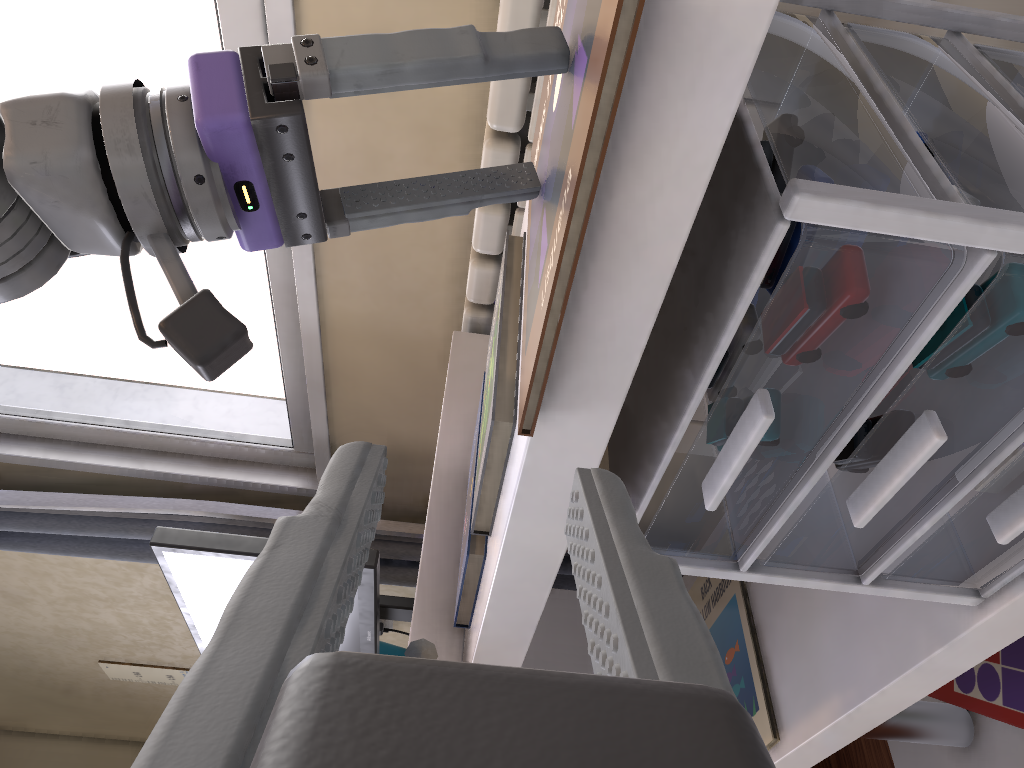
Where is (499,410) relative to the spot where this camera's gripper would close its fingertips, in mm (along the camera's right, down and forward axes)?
(0, -8, 263)

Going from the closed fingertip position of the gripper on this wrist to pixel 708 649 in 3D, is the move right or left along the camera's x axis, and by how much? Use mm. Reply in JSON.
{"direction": "right", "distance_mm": 37}

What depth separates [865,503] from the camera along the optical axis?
37.5cm

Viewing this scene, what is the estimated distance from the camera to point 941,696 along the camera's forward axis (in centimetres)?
78.7

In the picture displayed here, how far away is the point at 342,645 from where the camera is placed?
1369mm

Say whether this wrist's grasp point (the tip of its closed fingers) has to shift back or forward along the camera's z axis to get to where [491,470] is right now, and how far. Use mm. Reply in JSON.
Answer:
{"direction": "forward", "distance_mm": 294}

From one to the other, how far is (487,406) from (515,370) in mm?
54

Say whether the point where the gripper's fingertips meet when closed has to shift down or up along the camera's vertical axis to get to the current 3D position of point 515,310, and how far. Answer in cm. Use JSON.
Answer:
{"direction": "up", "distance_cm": 7.5}

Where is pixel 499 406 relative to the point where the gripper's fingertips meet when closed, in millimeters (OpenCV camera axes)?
(0, -11, 265)

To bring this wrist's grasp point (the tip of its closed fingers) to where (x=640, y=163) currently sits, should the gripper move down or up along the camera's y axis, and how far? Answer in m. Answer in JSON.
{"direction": "up", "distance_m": 0.098}

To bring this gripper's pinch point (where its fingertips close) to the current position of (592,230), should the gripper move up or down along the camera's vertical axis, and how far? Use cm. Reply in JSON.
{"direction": "up", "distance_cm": 8.0}

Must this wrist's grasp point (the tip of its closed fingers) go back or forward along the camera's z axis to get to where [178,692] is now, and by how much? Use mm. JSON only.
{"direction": "back", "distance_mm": 83}

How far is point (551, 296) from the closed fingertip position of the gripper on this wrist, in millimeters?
116

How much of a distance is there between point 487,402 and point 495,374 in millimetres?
64

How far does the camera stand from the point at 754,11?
0.203 meters

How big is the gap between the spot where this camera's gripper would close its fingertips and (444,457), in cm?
61.9

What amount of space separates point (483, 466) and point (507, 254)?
0.169m

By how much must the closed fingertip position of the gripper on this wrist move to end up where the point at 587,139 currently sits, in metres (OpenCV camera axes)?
(0.031, -0.099, 0.052)

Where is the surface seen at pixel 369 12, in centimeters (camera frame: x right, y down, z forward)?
(-15.0, -39.2, 75.5)

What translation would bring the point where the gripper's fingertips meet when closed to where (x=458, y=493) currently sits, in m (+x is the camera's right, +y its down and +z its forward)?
(-0.048, 0.091, 0.585)
